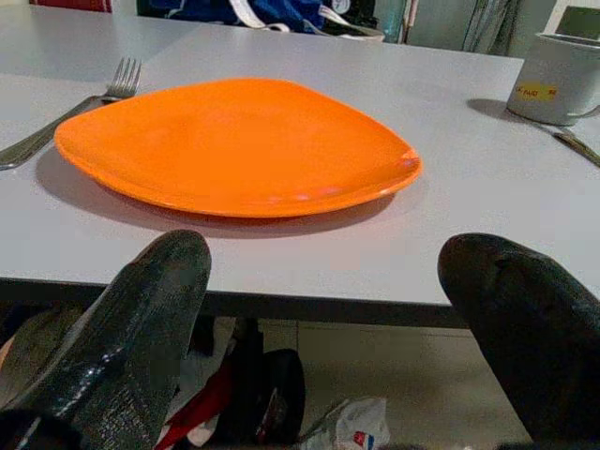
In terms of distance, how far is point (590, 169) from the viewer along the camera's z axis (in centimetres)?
31.9

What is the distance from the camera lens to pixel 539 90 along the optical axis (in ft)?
1.325

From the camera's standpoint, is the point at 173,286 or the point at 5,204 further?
the point at 5,204

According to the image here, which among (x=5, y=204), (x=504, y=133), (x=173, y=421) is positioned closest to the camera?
(x=5, y=204)

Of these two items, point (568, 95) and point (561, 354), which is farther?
point (568, 95)

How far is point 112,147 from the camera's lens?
0.803 feet

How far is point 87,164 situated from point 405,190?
0.627 ft

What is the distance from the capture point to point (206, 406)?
0.634 metres

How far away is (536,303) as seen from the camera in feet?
0.228

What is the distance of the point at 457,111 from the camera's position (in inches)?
16.50

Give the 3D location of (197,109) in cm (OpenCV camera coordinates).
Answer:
(-8.7, -9.4, 32.3)

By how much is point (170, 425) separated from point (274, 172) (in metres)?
0.529

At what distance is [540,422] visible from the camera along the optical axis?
0.230 ft

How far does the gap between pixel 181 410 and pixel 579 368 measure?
66.7cm

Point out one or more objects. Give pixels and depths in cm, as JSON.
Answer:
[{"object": "plate", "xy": [239, 141], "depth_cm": 28.5}]

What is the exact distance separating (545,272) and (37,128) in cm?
31.7

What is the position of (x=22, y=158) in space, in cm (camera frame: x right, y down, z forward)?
(-17.1, -3.8, 23.3)

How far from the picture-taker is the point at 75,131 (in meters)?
0.237
